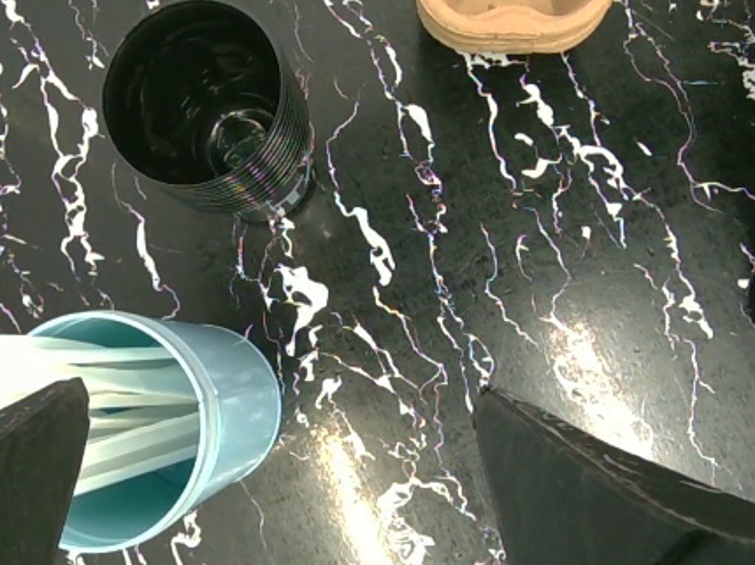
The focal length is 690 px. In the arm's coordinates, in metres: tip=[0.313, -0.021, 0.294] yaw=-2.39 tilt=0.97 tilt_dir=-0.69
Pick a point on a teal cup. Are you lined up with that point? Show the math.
Teal cup: pixel (244, 404)
Spot straight below the gripper: (372, 388)
Error right in the image ≈ -0.060 m
Error up in the image ≈ -0.008 m
Image right, in the arm's axes = (cos(yaw), sin(yaw)) = (cos(-2.39), sin(-2.39)) = (-0.731, -0.683)
Image up, in the arm's axes = (-sin(yaw), cos(yaw)) = (0.683, -0.731)
Move = error right × image right + error up × image up = -0.060 × (-0.731, -0.683) + (-0.008) × (0.683, -0.731) = (0.038, 0.047) m
Goal = tip + move = (0.313, -0.021) + (0.038, 0.047) = (0.351, 0.026) m
Distance to move = √(0.038² + 0.047²) = 0.060 m
Lined up (within 0.02 m)? 0.060 ≥ 0.02, so no
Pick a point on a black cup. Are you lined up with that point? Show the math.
Black cup: pixel (206, 114)
Spot straight below the gripper: (372, 388)
Error right in the image ≈ -0.089 m
Error up in the image ≈ 0.155 m
Image right, in the arm's axes = (cos(yaw), sin(yaw)) = (cos(-2.39), sin(-2.39)) = (-0.731, -0.683)
Image up, in the arm's axes = (-sin(yaw), cos(yaw)) = (0.683, -0.731)
Move = error right × image right + error up × image up = -0.089 × (-0.731, -0.683) + 0.155 × (0.683, -0.731) = (0.171, -0.053) m
Goal = tip + move = (0.313, -0.021) + (0.171, -0.053) = (0.484, -0.074) m
Distance to move = √(0.171² + (-0.053)²) = 0.179 m
Lined up (within 0.02 m)? 0.179 ≥ 0.02, so no
